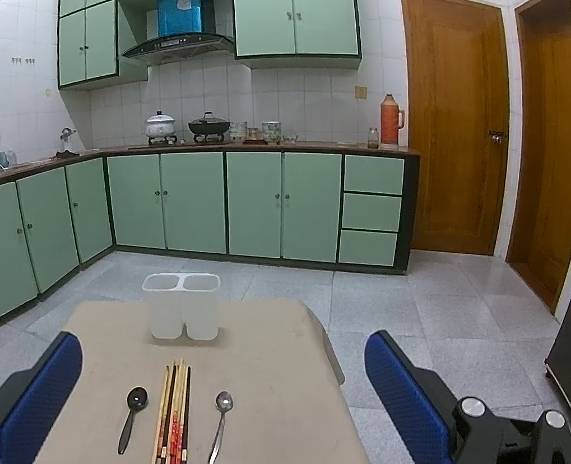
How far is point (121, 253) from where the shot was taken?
7.932 feet

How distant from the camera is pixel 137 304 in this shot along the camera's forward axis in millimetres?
778

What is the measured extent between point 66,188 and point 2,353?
3.706ft

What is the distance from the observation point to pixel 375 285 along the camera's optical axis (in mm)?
2040

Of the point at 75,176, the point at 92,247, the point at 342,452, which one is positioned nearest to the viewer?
the point at 342,452

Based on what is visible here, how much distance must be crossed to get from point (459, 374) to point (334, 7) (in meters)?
2.08

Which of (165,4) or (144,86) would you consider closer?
(165,4)

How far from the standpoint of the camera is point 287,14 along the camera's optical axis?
184.6cm

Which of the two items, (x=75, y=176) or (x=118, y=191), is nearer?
(x=75, y=176)

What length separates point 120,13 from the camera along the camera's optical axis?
2012mm

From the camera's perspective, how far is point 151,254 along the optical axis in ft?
7.93

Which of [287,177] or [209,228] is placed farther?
[209,228]

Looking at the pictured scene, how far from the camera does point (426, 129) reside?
2355mm

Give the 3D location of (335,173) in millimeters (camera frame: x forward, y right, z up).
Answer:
(2030, 304, 347)

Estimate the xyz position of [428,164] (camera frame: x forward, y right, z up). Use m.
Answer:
(2.434, 1.103, 0.507)

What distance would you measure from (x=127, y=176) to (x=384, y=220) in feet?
5.79

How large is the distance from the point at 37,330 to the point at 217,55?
2.30 meters

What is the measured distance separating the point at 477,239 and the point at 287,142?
1.73 m

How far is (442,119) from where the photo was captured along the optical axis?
230.7 centimetres

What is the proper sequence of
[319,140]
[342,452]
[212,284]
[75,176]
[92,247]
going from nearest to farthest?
[342,452], [212,284], [75,176], [92,247], [319,140]

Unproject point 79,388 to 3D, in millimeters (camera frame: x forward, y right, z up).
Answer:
(484, -355, -282)

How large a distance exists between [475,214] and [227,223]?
194.6 cm

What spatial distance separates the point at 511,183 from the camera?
2.29 m
